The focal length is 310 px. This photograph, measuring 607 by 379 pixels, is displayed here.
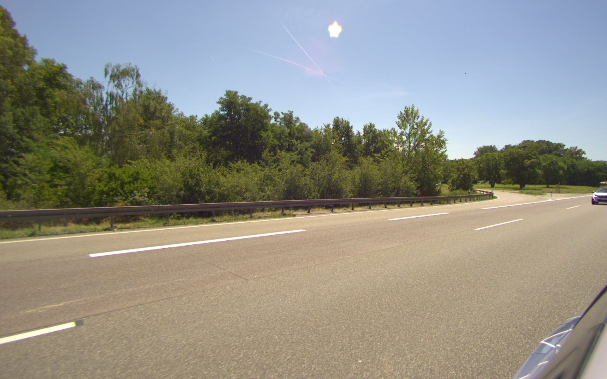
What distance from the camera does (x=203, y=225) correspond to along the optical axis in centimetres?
1200

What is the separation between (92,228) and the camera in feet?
35.8

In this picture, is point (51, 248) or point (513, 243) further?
point (513, 243)

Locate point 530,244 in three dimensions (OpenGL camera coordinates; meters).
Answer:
(5.89, -1.45, -7.99)

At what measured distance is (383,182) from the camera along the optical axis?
26615 mm

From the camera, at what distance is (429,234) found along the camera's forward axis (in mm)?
9577

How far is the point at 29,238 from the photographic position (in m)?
8.81

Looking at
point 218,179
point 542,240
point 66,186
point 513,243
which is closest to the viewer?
point 513,243

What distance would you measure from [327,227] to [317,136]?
1391 inches

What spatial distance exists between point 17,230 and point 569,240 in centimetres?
1681

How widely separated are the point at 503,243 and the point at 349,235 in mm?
4003

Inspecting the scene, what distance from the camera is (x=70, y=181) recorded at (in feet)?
42.0

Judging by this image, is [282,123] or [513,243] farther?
[282,123]

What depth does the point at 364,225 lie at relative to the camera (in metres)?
11.7

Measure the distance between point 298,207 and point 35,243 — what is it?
13.4 metres

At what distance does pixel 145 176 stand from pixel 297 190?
8992 millimetres

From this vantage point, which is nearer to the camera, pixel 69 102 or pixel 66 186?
pixel 66 186

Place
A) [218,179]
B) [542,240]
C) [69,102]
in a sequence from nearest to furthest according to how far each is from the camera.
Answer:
[542,240] → [218,179] → [69,102]

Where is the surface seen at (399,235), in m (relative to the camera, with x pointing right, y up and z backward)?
(3.03, -1.44, -9.47)

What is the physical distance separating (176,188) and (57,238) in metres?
5.95

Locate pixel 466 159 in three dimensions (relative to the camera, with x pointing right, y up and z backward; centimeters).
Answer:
(3189, 477, -5980)

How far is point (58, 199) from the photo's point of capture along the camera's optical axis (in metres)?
12.7

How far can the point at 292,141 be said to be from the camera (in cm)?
4053
